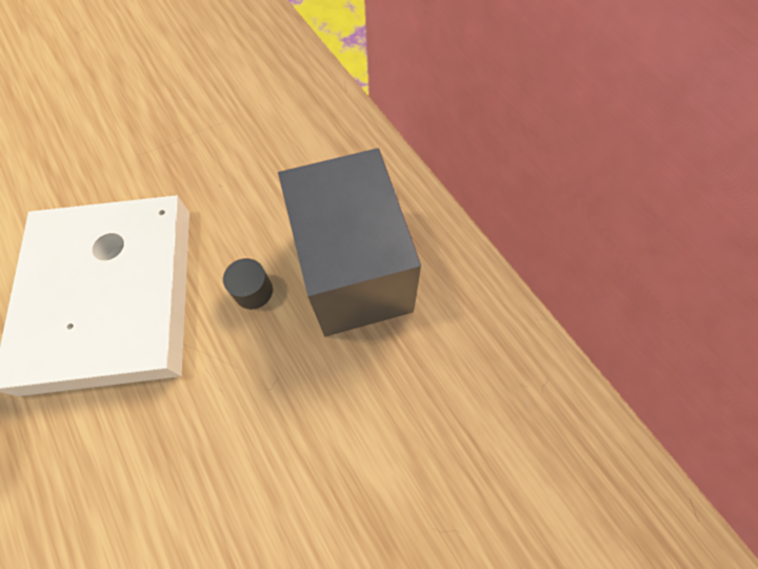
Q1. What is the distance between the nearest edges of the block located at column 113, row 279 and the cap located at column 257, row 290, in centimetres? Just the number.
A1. 3.1

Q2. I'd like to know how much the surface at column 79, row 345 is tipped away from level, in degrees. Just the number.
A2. 0

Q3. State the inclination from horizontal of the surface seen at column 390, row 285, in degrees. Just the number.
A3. 90

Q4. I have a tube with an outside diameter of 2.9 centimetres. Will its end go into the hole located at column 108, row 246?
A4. no

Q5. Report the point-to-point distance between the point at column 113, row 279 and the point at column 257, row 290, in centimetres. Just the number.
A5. 9.0

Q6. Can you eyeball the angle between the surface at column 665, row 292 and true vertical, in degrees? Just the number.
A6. 0

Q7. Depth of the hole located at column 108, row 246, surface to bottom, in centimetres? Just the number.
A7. 1.7

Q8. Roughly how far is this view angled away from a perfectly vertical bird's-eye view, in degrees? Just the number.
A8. 24

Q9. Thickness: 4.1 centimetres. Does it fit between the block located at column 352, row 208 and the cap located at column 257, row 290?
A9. no

